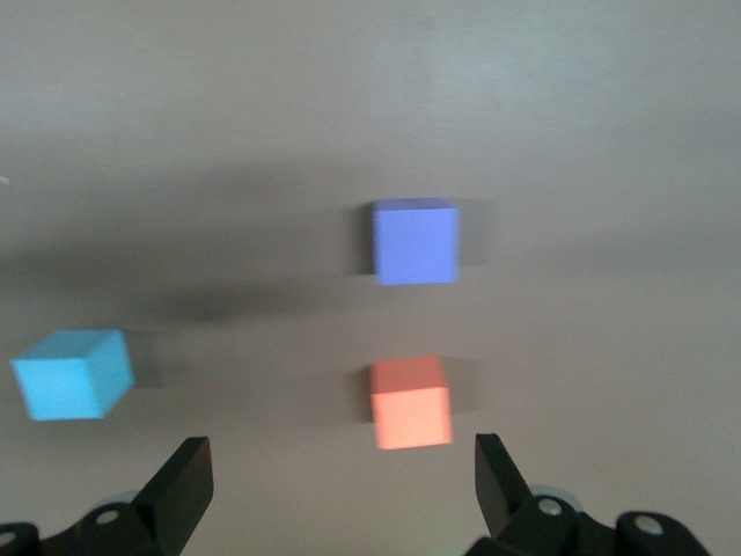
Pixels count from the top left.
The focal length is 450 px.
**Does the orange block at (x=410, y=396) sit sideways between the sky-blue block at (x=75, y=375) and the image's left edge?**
no

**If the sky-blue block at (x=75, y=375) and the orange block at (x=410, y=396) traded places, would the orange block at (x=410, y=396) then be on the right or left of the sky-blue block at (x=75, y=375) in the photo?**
left

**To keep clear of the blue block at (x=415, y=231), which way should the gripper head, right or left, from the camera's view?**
left

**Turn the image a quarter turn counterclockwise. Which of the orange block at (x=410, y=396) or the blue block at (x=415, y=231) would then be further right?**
the orange block

